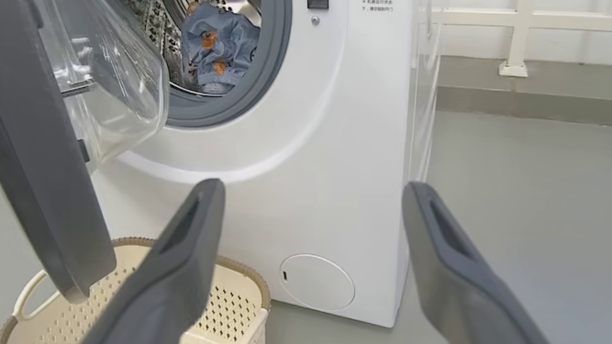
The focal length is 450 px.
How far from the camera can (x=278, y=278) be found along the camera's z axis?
2.072ft

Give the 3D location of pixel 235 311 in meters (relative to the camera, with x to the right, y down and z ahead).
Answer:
(-0.090, 0.177, 0.607)

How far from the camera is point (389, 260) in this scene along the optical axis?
544 mm

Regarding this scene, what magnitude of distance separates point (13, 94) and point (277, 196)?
1.188ft

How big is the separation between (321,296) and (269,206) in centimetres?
15.0

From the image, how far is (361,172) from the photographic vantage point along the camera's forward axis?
0.489 m

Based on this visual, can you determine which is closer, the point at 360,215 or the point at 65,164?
the point at 65,164

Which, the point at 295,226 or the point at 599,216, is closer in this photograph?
the point at 295,226

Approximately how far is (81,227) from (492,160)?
2.818ft

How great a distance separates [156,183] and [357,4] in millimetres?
370

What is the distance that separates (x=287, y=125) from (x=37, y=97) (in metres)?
0.315

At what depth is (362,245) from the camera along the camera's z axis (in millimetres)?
545

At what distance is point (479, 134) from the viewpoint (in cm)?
104.4

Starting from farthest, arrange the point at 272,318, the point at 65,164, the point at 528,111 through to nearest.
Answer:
the point at 528,111, the point at 272,318, the point at 65,164

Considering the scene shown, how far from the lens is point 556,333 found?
607mm

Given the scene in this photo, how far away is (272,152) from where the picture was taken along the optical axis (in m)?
0.542

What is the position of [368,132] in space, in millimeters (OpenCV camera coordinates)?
(63, -40, 459)

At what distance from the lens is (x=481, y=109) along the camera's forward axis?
1.089 metres

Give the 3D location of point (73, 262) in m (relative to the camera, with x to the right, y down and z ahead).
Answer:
(-0.131, 0.051, 0.261)

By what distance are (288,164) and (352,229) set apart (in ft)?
0.349

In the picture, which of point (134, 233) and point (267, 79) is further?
point (134, 233)

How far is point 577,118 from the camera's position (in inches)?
40.13

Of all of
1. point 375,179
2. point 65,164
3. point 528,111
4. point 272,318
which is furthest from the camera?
point 528,111
